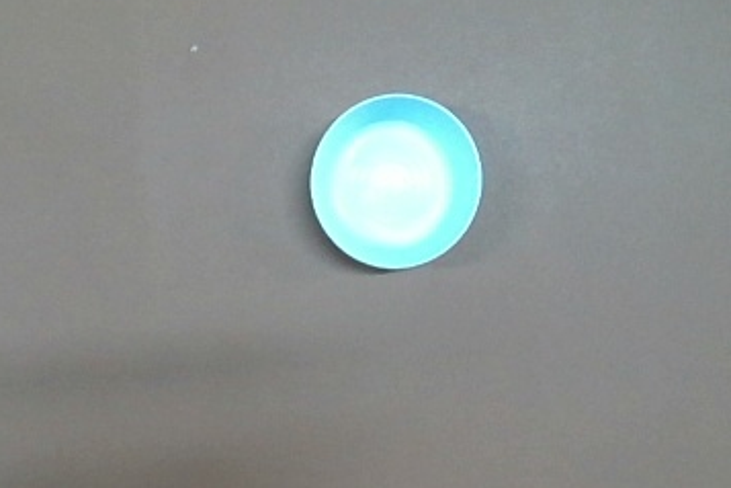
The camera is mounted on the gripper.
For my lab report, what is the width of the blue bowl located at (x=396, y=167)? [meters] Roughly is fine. 0.12 m.
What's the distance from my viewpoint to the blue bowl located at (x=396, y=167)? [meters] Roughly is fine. 0.59 m.
